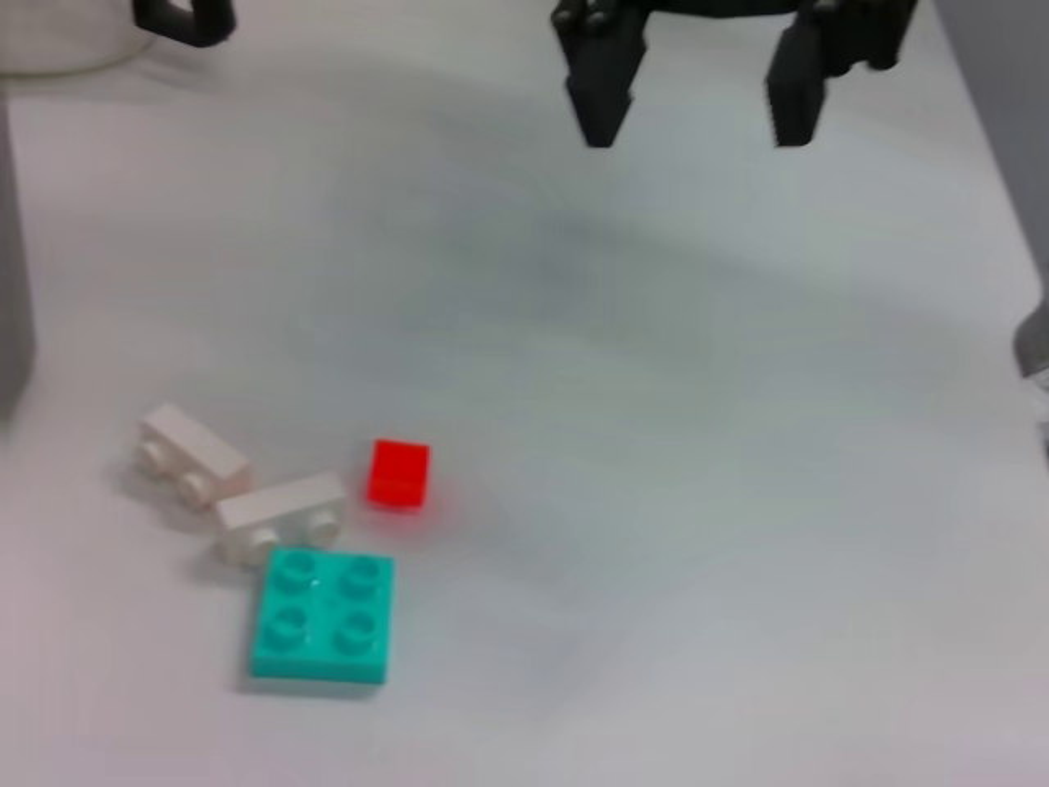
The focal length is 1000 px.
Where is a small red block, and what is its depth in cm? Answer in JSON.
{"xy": [399, 466], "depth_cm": 27.7}
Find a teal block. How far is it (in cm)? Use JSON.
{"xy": [322, 623], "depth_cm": 23.9}
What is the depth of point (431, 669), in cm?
24.5
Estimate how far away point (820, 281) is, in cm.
40.5
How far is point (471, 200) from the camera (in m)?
0.401
